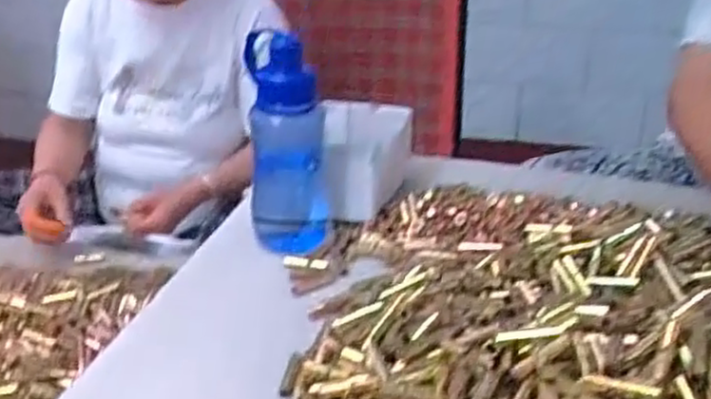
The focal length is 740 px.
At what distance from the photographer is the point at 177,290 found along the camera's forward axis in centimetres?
67.6

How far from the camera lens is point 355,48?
1.698 meters

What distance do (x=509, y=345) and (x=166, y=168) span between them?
941 mm

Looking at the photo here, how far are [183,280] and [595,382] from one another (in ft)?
1.293

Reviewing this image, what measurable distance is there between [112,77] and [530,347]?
3.311 feet

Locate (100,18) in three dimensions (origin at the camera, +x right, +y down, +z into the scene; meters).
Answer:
(-0.431, -0.306, 1.253)

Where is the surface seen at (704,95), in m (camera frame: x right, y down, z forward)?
(0.411, -0.122, 0.872)

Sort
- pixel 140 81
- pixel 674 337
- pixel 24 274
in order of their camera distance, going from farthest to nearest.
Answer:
pixel 140 81 > pixel 24 274 > pixel 674 337

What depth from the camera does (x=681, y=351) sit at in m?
0.433

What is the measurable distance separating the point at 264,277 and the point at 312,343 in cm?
11.0

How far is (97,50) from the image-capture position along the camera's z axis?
1272 mm

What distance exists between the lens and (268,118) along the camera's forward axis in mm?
707

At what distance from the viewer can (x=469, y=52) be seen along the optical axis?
5.273 ft

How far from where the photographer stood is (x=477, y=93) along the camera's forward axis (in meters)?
1.635

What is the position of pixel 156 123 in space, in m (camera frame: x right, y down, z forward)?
(-0.344, -0.132, 1.281)

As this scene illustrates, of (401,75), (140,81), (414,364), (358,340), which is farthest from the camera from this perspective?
(401,75)

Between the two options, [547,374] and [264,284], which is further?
[264,284]

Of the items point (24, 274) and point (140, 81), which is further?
point (140, 81)

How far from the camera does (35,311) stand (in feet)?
2.999

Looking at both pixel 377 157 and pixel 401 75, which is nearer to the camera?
pixel 377 157

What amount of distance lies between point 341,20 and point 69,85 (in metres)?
0.625

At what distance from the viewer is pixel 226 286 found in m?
0.679

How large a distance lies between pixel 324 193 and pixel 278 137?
3.75 inches
